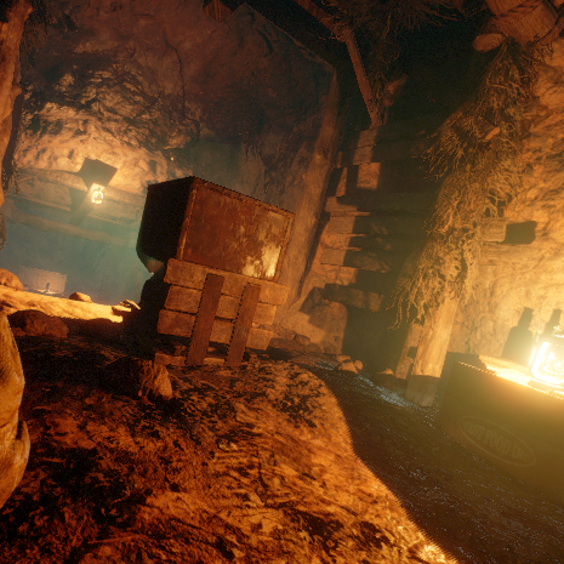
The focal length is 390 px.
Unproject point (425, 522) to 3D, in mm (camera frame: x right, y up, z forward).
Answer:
(688, -1161, 1791)

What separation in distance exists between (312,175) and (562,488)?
16.4 ft

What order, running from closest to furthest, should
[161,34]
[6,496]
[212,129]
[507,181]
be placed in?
[6,496], [507,181], [161,34], [212,129]

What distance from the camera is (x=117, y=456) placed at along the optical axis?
1561 millimetres

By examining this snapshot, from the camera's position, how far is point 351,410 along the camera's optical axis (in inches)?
114

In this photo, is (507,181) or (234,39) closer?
(507,181)

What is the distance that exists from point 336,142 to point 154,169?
5573 millimetres

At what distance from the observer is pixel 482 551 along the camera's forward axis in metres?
1.63

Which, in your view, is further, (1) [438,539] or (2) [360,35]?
(2) [360,35]

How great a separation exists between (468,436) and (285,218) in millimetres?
2363

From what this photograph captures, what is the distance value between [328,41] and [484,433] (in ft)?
17.5

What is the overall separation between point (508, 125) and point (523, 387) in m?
2.81

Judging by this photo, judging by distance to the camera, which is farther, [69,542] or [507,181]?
[507,181]

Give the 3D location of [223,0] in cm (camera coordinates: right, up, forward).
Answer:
(-72, 339, 502)

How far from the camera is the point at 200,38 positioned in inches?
257

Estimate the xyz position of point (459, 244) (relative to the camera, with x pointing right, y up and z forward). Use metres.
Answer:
(1.75, 0.35, 3.93)

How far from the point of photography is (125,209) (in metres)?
12.1

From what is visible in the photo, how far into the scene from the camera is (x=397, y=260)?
501 centimetres

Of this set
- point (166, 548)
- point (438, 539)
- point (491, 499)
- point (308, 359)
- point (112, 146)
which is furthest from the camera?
point (112, 146)

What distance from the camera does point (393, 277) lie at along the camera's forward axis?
18.0ft

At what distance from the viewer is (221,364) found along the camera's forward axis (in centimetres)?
344

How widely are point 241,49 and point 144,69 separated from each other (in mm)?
1797

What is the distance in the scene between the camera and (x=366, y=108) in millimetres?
6274
